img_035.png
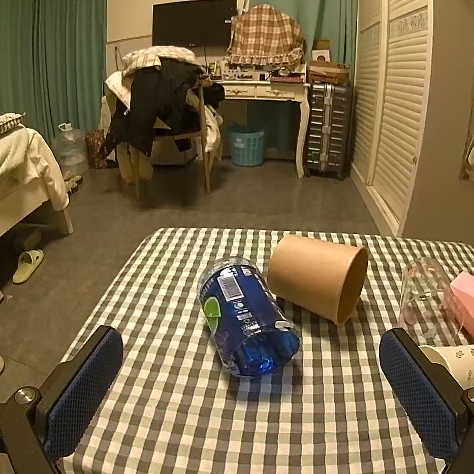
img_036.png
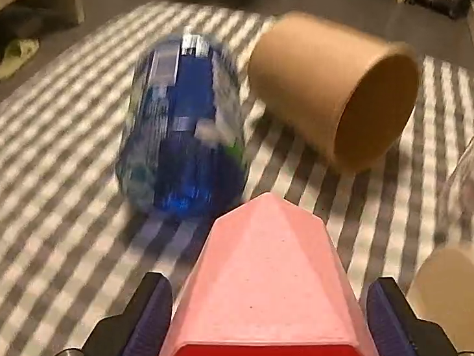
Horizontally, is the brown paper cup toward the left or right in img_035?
right
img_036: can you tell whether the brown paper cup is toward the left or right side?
right
